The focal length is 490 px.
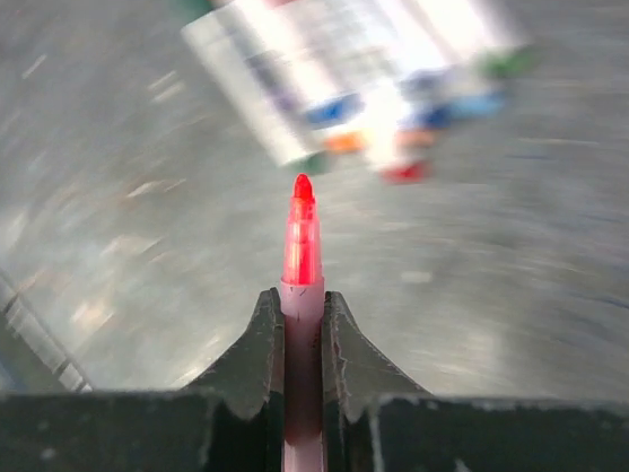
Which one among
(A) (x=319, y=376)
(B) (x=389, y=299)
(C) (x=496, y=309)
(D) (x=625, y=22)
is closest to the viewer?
(A) (x=319, y=376)

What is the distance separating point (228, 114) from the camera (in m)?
0.246

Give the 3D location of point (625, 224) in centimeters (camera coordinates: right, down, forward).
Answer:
(11.5, -0.4, 18.1)

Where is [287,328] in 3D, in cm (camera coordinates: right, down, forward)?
(-0.6, 2.1, 11.2)

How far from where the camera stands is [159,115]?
26.5cm

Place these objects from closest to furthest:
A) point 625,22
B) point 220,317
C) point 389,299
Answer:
point 625,22
point 389,299
point 220,317

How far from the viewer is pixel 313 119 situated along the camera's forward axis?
0.223 m

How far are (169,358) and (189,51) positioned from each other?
17.6 cm

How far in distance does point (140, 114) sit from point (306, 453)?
0.232 m

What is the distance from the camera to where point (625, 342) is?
0.187m

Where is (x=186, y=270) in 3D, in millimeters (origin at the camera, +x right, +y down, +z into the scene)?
(-72, 20, 276)

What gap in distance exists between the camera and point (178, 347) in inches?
11.38

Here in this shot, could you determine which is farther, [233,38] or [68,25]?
[68,25]

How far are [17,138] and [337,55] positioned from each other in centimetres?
23.4

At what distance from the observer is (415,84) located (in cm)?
19.7

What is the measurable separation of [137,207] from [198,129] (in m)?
0.064

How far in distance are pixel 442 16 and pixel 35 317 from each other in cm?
32.6

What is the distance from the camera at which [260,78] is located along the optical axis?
0.234 metres

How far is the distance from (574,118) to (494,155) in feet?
0.101

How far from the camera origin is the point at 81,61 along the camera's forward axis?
283 millimetres

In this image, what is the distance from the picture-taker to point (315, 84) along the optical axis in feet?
0.690

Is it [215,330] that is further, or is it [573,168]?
[215,330]
